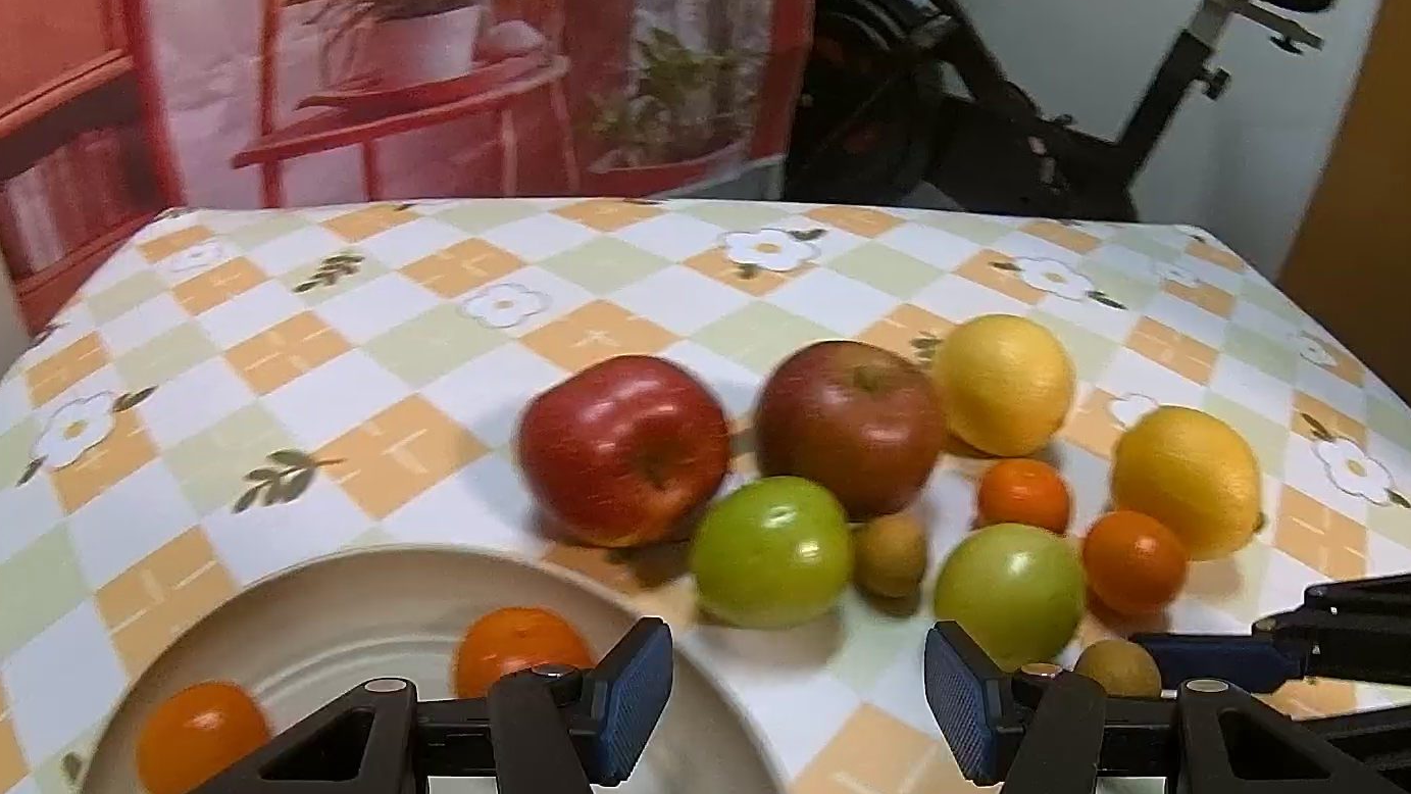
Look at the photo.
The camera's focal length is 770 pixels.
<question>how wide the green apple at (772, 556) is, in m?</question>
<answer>0.046 m</answer>
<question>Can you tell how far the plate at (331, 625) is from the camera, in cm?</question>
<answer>19.3 cm</answer>
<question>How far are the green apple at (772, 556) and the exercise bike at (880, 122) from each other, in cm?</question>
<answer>127.7 cm</answer>
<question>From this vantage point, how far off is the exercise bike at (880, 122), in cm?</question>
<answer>130.6 cm</answer>
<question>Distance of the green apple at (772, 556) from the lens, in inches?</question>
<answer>8.4 in</answer>
